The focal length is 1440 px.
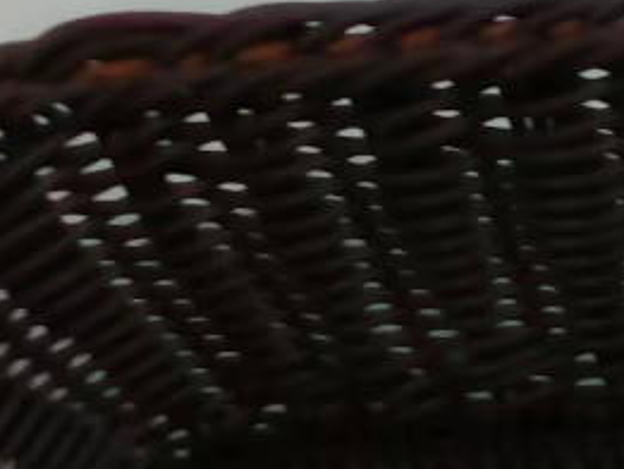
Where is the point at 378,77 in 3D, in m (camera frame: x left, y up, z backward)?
(-0.011, 0.024, -0.231)

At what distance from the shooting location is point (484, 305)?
0.892 ft

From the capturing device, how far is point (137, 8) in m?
0.405

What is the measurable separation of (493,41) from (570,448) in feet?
0.318

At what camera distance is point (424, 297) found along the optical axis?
27.2cm

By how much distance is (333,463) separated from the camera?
301 mm

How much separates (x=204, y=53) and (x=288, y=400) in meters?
0.090

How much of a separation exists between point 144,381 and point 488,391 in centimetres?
7.0

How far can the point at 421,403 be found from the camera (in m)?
0.298

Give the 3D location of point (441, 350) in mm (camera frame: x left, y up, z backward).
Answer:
(-25, -23, -284)

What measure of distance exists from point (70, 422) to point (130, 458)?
0.020m

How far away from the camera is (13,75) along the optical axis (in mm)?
249

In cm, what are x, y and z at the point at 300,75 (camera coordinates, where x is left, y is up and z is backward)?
(0.2, 2.5, -23.4)

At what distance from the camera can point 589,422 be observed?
286 mm

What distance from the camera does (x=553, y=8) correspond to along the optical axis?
0.729ft

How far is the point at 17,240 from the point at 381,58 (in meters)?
0.077

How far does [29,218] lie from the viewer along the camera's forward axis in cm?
26.5
